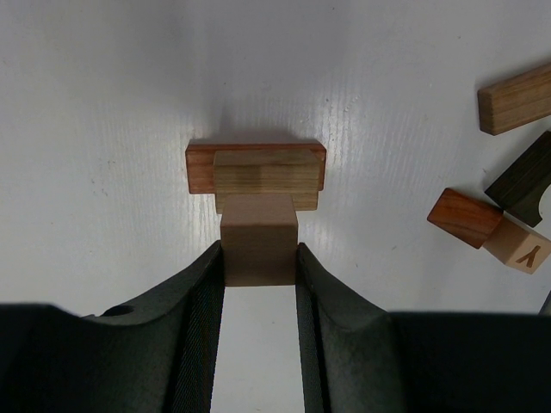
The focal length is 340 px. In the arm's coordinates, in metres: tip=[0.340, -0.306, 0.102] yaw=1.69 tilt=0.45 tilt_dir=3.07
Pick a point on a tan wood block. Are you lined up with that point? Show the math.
Tan wood block: at (259, 225)
Spot straight below the gripper: (260, 248)
Gap right in the image ≈ -0.001 m
Gap up in the image ≈ 0.019 m
Image right, in the arm's axes = (cos(yaw), sin(yaw)) = (cos(1.69), sin(1.69)) = (-0.119, 0.993)
Image up, in the arm's axes = (-sin(yaw), cos(yaw)) = (-0.993, -0.119)
Move = gap right × image right + gap up × image up = -0.001 × (-0.119, 0.993) + 0.019 × (-0.993, -0.119) = (-0.019, -0.003) m
New position = tip + move = (0.340, -0.306) + (-0.019, -0.003) = (0.321, -0.309) m
Length of the move = √((-0.019)² + (-0.003)²) = 0.019 m
Lined up (within 0.02 m)? 0.019 < 0.02, so yes
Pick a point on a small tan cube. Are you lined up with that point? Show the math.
Small tan cube: at (519, 247)
Spot straight below the gripper: (260, 248)
Gap right in the image ≈ 0.195 m
Gap up in the image ≈ -0.052 m
Image right, in the arm's axes = (cos(yaw), sin(yaw)) = (cos(1.69), sin(1.69)) = (-0.119, 0.993)
Image up, in the arm's axes = (-sin(yaw), cos(yaw)) = (-0.993, -0.119)
Move = gap right × image right + gap up × image up = 0.195 × (-0.119, 0.993) + (-0.052) × (-0.993, -0.119) = (0.028, 0.200) m
New position = tip + move = (0.340, -0.306) + (0.028, 0.200) = (0.368, -0.106) m
Length of the move = √(0.028² + 0.200²) = 0.202 m
Lined up (within 0.02 m)? 0.202 ≥ 0.02, so no
